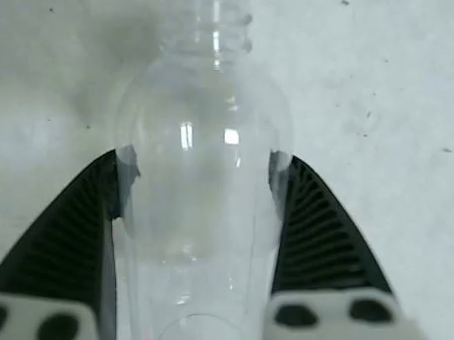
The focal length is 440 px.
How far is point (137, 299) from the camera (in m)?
0.155
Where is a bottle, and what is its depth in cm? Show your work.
Location: (204, 119)
Endpoints: (118, 169), (285, 169)
Span in the image = 285 - 118 = 167 px
Real span ~ 5.0 cm
Depth = focal length * real span / span in the image = 440 * 5.0 / 167 = 13.2 cm
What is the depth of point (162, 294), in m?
0.153
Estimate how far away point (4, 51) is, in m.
0.130
